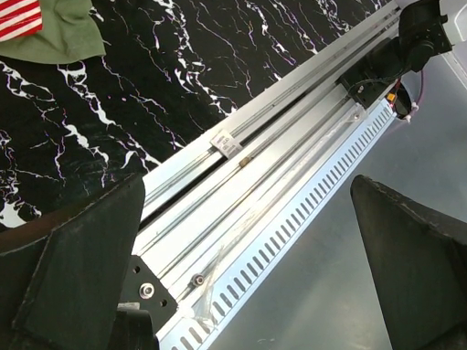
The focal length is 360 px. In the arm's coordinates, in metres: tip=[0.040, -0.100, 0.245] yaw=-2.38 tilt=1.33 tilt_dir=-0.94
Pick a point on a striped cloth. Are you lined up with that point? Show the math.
Striped cloth: pixel (1, 10)
Going straight down, the gripper lands at: (128, 247)
Gap right in the image: about -0.149 m
Gap up in the image: about 0.184 m
Image right, in the arm's axes = (cos(yaw), sin(yaw)) = (cos(-2.38), sin(-2.38)) = (-0.724, -0.690)
Image up, in the arm's axes = (-sin(yaw), cos(yaw)) = (0.690, -0.724)
Move = gap right * image right + gap up * image up = -0.149 * (-0.724, -0.690) + 0.184 * (0.690, -0.724) = (0.235, -0.030) m
Goal = tip + move = (0.040, -0.100) + (0.235, -0.030) = (0.275, -0.130) m
Distance to move = sqrt(0.235^2 + (-0.030)^2) = 0.237 m
Lined up (within 0.02 m)? 0.237 >= 0.02, so no
